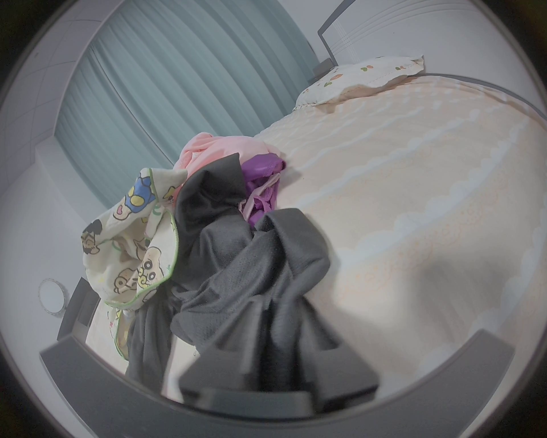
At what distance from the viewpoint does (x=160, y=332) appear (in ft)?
0.337

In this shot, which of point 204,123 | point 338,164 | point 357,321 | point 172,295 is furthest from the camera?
point 204,123

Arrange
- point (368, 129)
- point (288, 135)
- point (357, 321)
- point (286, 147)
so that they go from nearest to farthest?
point (357, 321) → point (368, 129) → point (286, 147) → point (288, 135)

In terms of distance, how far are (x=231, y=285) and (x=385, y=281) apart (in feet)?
0.323

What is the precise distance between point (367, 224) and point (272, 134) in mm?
582

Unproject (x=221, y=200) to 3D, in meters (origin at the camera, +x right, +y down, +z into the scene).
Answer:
(-0.059, -0.022, 0.163)

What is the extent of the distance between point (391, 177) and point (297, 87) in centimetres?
143.4

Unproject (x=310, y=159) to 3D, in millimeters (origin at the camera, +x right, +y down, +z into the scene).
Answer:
(55, -88, 204)

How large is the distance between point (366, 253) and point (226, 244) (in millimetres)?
112

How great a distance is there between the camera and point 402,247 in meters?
0.069

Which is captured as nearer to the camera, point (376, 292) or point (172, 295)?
point (376, 292)

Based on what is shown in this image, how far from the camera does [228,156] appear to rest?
0.147m

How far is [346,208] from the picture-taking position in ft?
0.369

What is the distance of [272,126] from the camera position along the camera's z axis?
787mm

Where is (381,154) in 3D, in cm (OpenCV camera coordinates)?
(11.8, -7.0, 13.0)

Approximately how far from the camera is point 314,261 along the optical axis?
0.084 m

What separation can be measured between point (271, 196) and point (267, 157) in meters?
0.049

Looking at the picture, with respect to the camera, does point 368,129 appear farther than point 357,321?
Yes

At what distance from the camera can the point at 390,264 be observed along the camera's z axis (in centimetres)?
6.8

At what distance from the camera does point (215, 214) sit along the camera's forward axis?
15.8 cm

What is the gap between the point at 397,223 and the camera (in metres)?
0.080

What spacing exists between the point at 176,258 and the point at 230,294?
0.205ft

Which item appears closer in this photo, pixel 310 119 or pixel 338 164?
pixel 338 164
